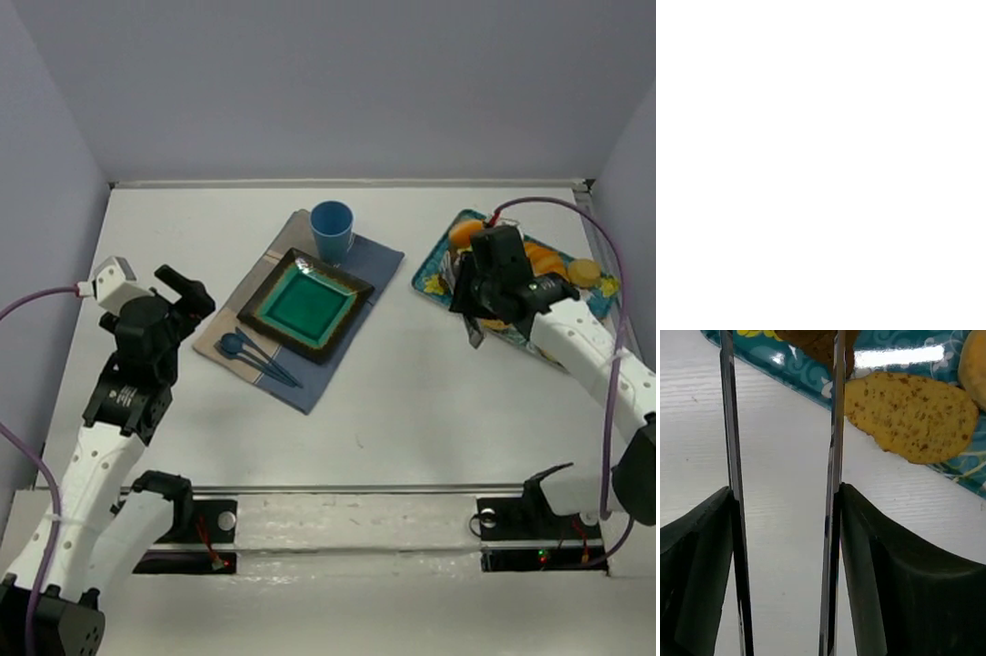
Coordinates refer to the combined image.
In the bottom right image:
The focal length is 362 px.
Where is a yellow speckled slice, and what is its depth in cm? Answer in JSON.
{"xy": [912, 415], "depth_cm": 26.1}
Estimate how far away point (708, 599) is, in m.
0.103
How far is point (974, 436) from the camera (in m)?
0.282
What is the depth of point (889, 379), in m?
0.267
